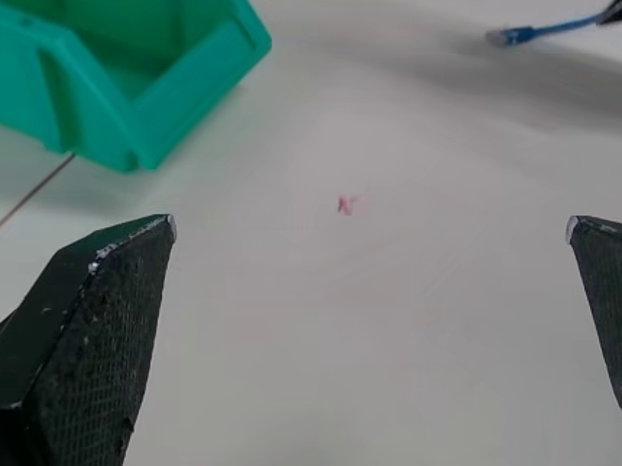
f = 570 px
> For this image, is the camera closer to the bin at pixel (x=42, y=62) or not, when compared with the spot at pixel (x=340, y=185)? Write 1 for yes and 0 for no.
1
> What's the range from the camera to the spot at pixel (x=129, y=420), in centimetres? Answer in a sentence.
The depth of the spot at pixel (x=129, y=420) is 8.1 cm.
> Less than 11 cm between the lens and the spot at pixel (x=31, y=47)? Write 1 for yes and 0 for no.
0
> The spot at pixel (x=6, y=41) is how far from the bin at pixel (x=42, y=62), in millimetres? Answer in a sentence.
Measured point to point, the bin at pixel (x=42, y=62) and the spot at pixel (x=6, y=41) are 21 mm apart.
